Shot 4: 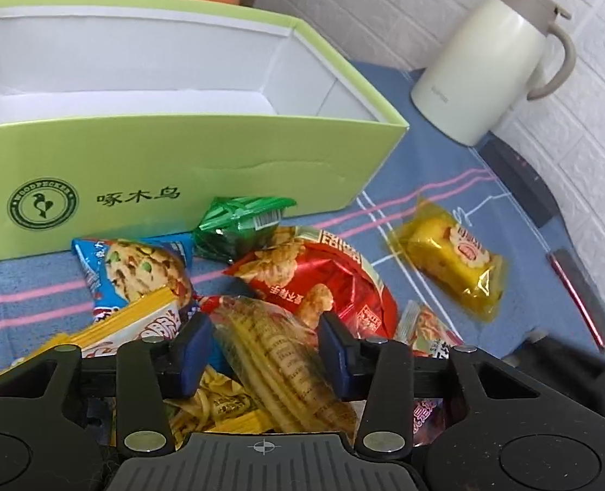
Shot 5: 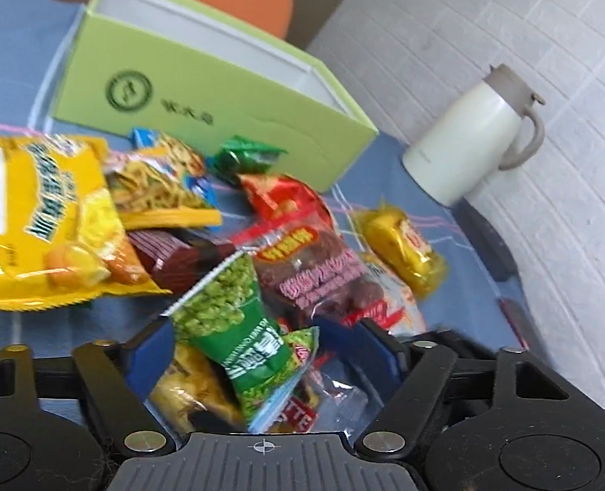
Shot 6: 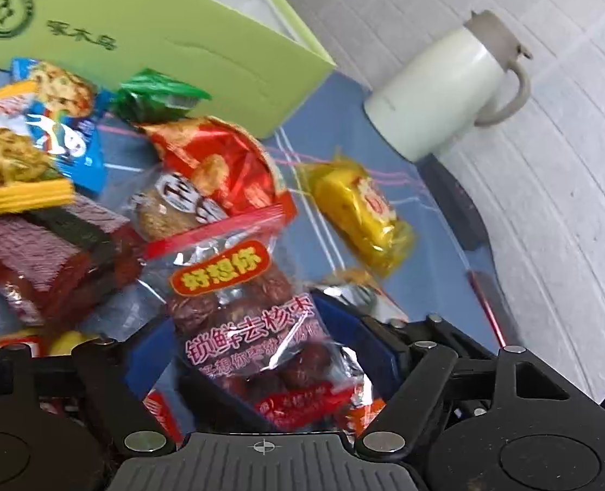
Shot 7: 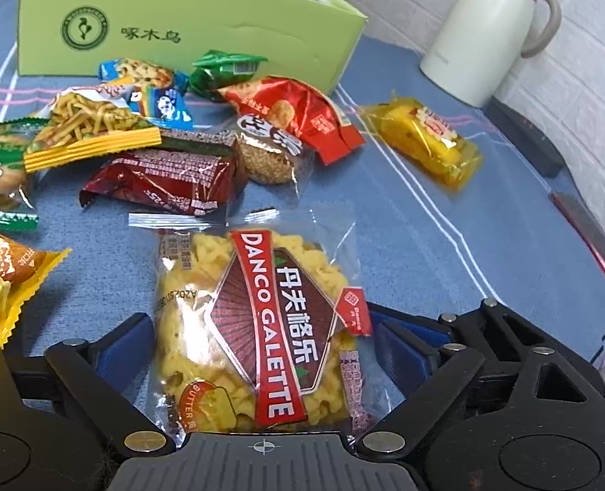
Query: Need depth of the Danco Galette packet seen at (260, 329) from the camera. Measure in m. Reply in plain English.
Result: Seen from the camera, the Danco Galette packet seen at (260, 329) lies at a depth of 0.129 meters.
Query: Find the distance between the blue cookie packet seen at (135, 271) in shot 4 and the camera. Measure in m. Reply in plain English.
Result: In camera coordinates, the blue cookie packet seen at (135, 271) in shot 4 has a depth of 0.182 meters.
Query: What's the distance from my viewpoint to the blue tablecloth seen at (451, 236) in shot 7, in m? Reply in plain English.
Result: The blue tablecloth seen at (451, 236) in shot 7 lies at roughly 0.294 meters from the camera.
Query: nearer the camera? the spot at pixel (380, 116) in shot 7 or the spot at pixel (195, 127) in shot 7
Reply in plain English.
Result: Comparing how far the spot at pixel (380, 116) in shot 7 and the spot at pixel (195, 127) in shot 7 are from the camera, the nearer is the spot at pixel (195, 127) in shot 7.
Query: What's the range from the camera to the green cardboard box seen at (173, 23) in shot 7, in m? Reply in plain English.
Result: Seen from the camera, the green cardboard box seen at (173, 23) in shot 7 lies at a depth of 0.254 meters.
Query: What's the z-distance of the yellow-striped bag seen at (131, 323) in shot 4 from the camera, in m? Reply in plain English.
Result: The yellow-striped bag seen at (131, 323) in shot 4 is at a depth of 0.151 meters.
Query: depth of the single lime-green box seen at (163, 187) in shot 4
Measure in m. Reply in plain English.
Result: Measured from the camera, the single lime-green box seen at (163, 187) in shot 4 is 0.197 meters away.
